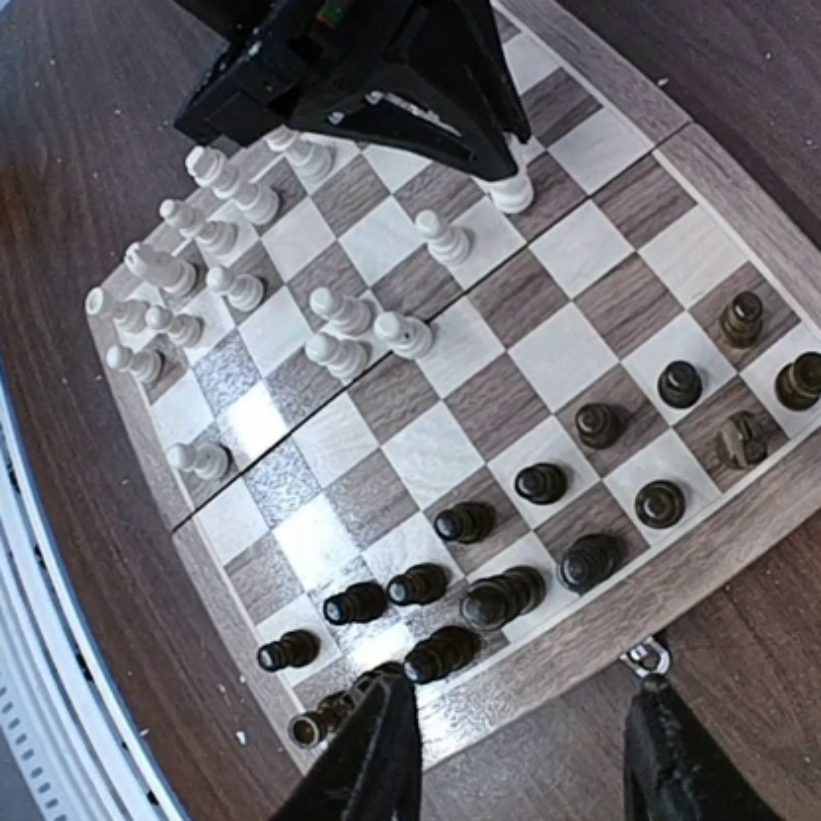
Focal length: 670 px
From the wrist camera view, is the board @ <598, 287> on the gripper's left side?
no
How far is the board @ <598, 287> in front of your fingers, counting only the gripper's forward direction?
172 mm
